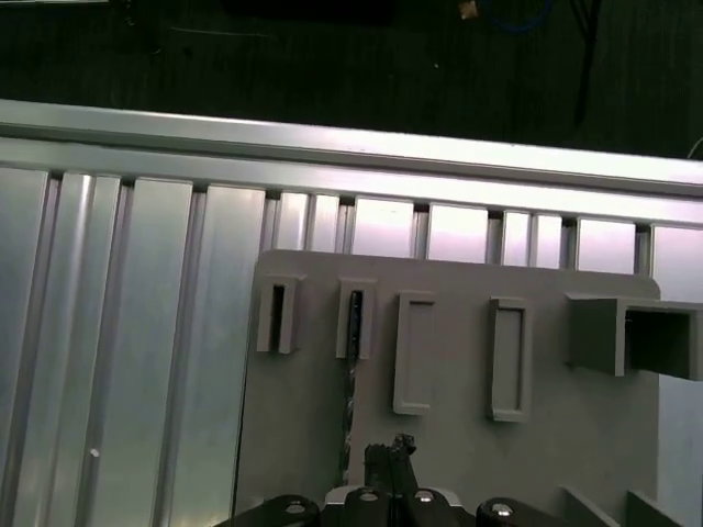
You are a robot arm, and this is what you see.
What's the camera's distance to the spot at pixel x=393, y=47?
1062 mm
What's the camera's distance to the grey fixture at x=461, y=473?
215 mm
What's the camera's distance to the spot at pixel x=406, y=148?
230 mm
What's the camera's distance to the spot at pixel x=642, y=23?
1088 mm
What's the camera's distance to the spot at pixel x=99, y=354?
225 mm
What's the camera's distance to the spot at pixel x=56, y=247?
227 mm
